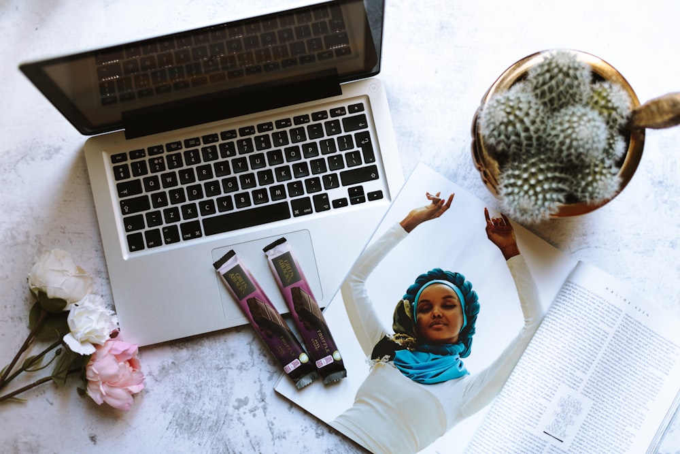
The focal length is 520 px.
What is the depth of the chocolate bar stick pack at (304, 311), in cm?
66.8
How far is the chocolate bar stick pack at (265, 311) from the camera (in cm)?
67.0
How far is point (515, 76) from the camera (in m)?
0.553
